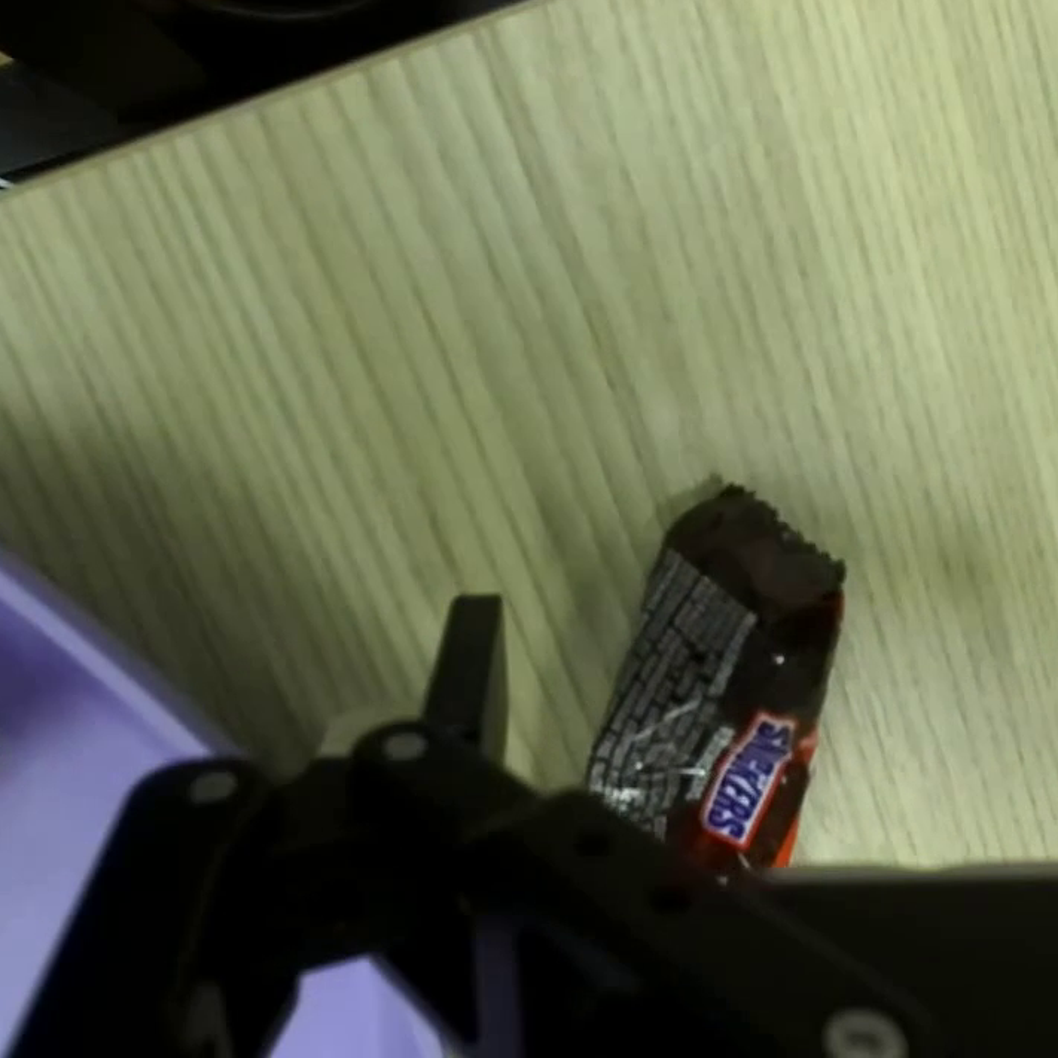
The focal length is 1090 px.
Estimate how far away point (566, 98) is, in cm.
17.0
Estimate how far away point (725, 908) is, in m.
0.085
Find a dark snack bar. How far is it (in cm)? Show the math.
Pixel: (706, 743)
Edge pixels: (630, 647), (820, 709)
Apparent size = sqrt((820 - 630)^2 + (709 - 647)^2) = 200 px
Actual size: about 3.1 cm
Distance from the camera = focal length * actual size / apparent size = 1090 * 3.1 / 200 = 16.9 cm
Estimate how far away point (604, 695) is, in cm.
18.7
